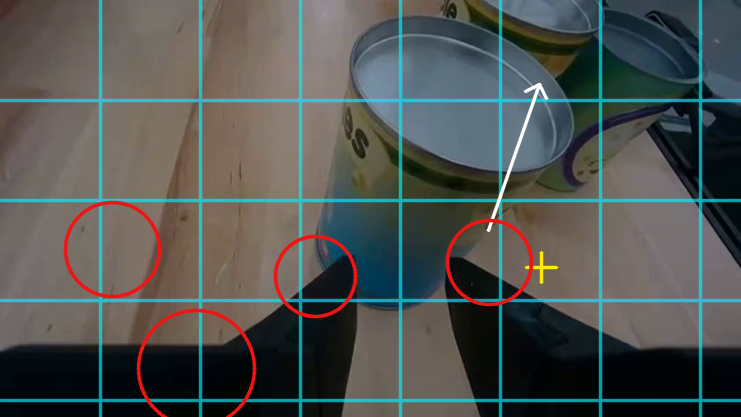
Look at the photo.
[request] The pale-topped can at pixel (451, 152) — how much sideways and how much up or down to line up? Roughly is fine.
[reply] 1 cm right and 4 cm up
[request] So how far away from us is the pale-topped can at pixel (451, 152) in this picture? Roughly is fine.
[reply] 10 cm
